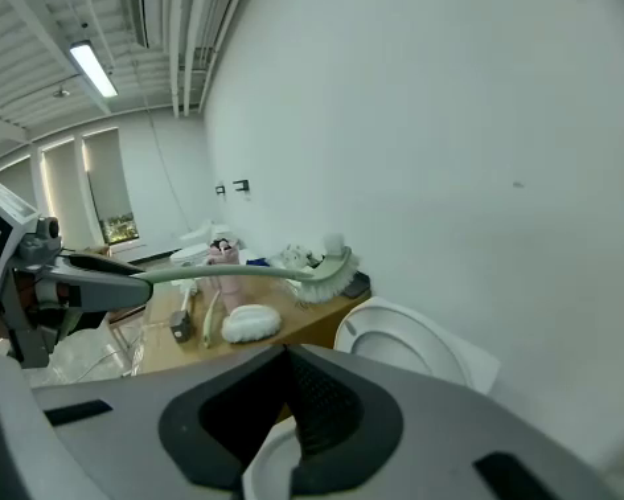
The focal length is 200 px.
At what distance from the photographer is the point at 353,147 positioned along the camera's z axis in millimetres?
622

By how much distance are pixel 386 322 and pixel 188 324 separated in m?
0.575

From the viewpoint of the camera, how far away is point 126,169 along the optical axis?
2.395 m

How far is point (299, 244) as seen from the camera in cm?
110.6

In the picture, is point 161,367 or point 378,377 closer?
point 378,377

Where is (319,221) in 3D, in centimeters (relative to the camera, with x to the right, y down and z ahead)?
(3.4, -12.8, 89.6)

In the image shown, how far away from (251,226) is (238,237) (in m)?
0.703

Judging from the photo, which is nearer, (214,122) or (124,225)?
(214,122)

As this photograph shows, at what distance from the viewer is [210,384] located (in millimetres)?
60

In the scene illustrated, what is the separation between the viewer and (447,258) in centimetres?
46.7

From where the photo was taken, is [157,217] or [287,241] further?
[157,217]

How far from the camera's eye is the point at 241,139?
1.490 metres

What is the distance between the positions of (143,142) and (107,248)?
1931 millimetres

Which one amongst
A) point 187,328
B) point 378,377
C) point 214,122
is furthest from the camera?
point 214,122

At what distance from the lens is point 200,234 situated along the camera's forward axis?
7.944 ft

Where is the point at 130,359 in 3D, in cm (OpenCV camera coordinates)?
(-133.2, 84.0, 101.9)

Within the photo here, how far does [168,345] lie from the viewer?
482 millimetres

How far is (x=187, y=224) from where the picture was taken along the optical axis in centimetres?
314.6

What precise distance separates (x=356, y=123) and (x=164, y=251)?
3745mm

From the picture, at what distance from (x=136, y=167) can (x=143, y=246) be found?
4.665 feet

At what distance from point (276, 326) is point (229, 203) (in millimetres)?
2247

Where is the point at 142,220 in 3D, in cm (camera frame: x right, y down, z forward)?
(-293.7, -52.6, 272.0)

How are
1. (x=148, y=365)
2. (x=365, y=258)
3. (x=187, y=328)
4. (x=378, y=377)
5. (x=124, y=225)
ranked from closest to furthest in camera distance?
(x=378, y=377)
(x=148, y=365)
(x=187, y=328)
(x=365, y=258)
(x=124, y=225)
